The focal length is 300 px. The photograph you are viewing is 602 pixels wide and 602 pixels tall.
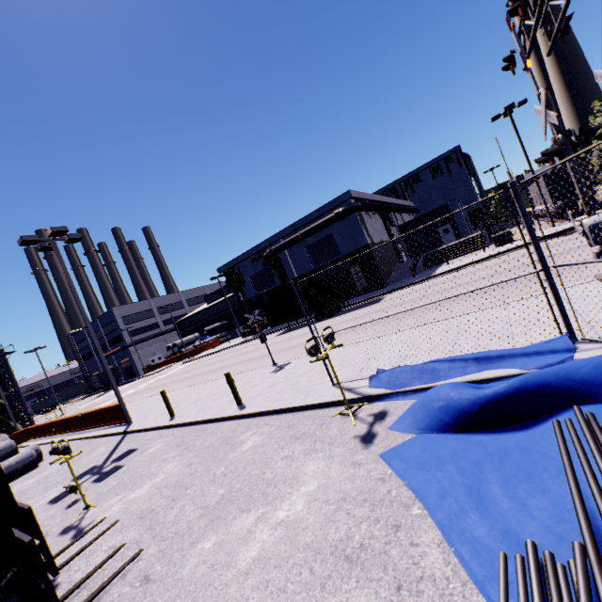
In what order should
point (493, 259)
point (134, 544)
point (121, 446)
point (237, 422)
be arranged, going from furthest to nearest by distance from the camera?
point (493, 259), point (121, 446), point (237, 422), point (134, 544)

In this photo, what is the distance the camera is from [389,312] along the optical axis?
57.5 feet

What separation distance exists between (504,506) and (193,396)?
573 inches

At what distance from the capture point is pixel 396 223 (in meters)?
43.4

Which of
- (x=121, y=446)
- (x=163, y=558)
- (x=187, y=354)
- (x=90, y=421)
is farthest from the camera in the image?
(x=187, y=354)

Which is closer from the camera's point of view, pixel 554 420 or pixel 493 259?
pixel 554 420

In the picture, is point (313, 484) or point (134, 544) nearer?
point (313, 484)

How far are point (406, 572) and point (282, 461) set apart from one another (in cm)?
325

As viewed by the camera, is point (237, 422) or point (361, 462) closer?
point (361, 462)

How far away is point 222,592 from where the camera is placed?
346 cm

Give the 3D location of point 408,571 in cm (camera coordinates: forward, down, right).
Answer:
(285, 256, 102)

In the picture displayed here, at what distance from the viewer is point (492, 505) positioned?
3.09 m

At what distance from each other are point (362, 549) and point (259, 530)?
5.34 ft

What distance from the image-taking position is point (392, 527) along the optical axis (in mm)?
3387

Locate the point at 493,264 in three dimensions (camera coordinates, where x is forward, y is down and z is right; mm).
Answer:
(19391, -2333, 12392)

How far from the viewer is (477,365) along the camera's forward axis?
5.87m

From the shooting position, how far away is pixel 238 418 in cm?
929

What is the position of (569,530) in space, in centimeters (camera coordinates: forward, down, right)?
(259, 198, 231)

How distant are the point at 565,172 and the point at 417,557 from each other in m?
31.8

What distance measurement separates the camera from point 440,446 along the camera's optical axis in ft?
14.0

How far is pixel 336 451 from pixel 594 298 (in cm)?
692

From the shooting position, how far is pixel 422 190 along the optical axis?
5488 cm

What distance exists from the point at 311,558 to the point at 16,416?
5645cm
